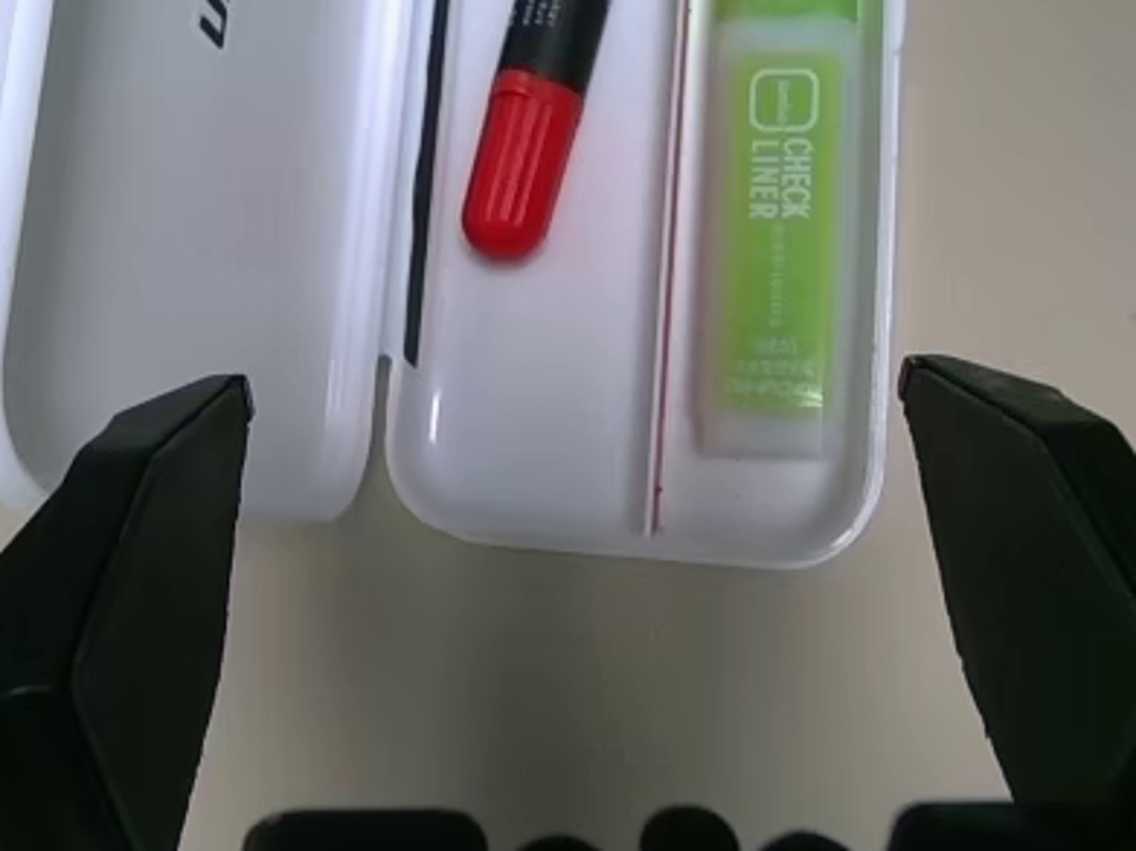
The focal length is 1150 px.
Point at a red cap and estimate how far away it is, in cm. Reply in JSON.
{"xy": [533, 114], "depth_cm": 20.9}
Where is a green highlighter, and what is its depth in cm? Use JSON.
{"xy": [785, 39], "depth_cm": 20.4}
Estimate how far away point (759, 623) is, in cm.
19.7
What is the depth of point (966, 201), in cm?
20.5
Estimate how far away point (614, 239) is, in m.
0.213
